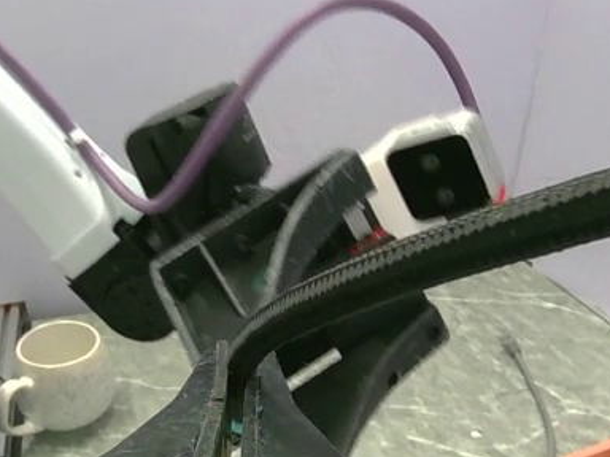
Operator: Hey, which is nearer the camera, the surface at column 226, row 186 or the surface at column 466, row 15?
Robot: The surface at column 226, row 186.
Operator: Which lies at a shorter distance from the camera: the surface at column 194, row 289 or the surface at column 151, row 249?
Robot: The surface at column 194, row 289.
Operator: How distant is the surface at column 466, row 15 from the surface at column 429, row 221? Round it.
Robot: 62cm.
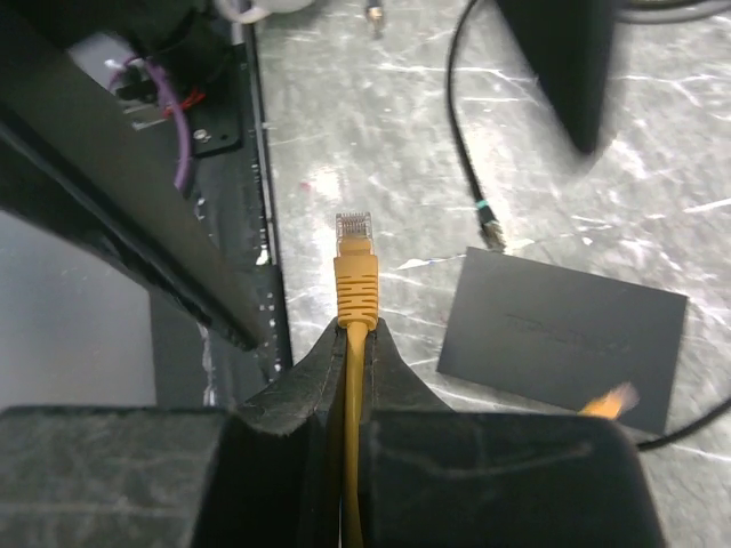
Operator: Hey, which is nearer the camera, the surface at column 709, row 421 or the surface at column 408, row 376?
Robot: The surface at column 408, row 376.
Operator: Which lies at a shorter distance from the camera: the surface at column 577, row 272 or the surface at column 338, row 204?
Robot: The surface at column 577, row 272.
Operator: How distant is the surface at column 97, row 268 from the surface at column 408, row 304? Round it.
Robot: 30cm.
